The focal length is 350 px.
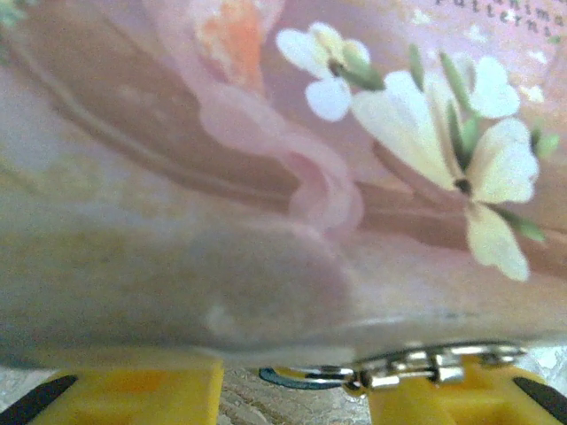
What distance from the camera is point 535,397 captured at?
0.057 meters

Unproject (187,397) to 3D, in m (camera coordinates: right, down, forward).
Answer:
(-0.018, 0.033, 0.062)

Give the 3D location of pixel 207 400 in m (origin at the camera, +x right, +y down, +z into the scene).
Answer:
(-0.018, 0.041, 0.076)

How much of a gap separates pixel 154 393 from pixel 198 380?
1.1 centimetres

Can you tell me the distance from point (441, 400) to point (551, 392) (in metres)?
0.020

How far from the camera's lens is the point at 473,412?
2.27 inches

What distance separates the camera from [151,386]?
6.1cm

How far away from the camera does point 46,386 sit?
0.200ft

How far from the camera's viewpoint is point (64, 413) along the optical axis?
54 millimetres

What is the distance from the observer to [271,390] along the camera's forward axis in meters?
0.106

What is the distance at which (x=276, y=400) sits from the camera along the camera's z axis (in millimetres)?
105

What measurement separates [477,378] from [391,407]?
0.017m

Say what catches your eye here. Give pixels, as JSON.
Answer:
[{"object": "silvery clasp", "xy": [425, 363]}, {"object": "padlock", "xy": [296, 380]}]

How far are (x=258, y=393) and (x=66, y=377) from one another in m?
0.057

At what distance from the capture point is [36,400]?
0.057 metres
